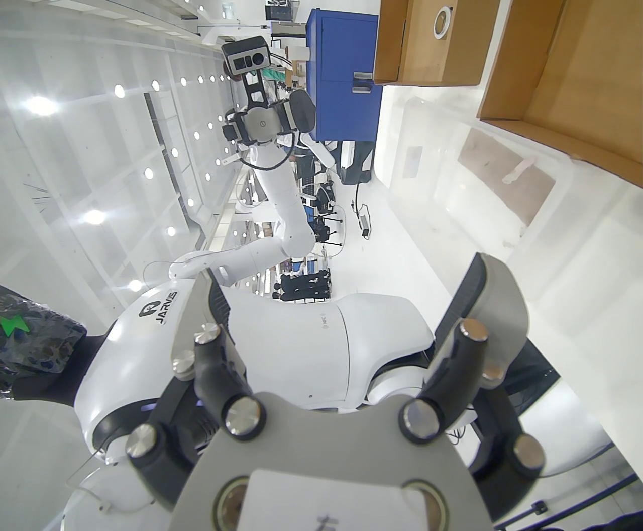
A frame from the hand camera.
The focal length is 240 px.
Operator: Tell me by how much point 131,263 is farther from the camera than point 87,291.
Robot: 86.2 cm.
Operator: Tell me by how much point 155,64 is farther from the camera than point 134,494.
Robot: 444.5 cm.
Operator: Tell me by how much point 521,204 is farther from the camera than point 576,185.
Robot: 6.6 cm.
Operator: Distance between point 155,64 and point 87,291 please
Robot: 481.3 cm.
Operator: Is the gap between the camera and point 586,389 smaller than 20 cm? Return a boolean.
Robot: False
